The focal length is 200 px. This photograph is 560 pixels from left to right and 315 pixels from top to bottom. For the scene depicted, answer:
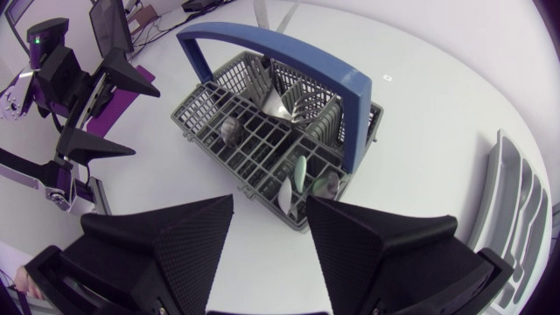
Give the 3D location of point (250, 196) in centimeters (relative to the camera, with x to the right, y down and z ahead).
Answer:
(-1.9, 4.2, 16.9)

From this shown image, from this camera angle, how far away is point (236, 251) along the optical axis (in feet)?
0.837

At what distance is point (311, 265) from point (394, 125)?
0.855 ft

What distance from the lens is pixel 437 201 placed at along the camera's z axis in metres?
0.219

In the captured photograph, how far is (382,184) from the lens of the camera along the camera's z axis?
10.12 inches

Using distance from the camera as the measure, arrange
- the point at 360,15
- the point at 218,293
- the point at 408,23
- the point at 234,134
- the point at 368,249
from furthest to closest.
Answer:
the point at 360,15, the point at 408,23, the point at 218,293, the point at 234,134, the point at 368,249

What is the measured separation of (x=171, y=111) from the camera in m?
0.430

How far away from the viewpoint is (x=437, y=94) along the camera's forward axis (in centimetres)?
30.3

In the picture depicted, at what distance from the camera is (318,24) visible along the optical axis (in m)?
0.490

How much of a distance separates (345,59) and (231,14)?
540mm

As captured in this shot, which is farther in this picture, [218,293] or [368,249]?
[218,293]

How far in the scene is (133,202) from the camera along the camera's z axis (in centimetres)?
33.0

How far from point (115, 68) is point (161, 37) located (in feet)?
2.707

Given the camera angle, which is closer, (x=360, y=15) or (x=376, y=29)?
(x=376, y=29)

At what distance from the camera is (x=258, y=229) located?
26.6 centimetres

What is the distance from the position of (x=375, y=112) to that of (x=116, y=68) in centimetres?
28.9

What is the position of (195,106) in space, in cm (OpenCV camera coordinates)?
(-10.4, -5.6, 25.4)

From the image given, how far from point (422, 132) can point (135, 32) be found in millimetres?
2314

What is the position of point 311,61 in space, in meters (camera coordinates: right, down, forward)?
(0.021, -0.045, 0.095)

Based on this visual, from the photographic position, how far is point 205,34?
0.462 feet

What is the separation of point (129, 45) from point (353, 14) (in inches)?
34.48

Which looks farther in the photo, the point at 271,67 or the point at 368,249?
the point at 271,67

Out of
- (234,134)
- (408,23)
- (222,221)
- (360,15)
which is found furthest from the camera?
(360,15)
